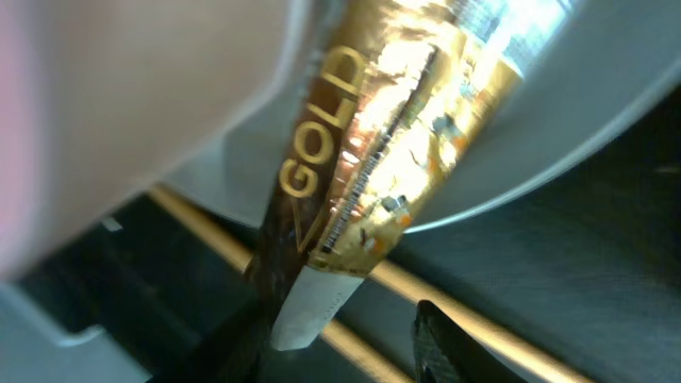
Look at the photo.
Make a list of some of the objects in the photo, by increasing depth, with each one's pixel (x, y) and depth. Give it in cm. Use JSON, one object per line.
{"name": "white bowl", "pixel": [614, 60], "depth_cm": 8.1}
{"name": "wooden chopstick", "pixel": [494, 336], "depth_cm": 12.8}

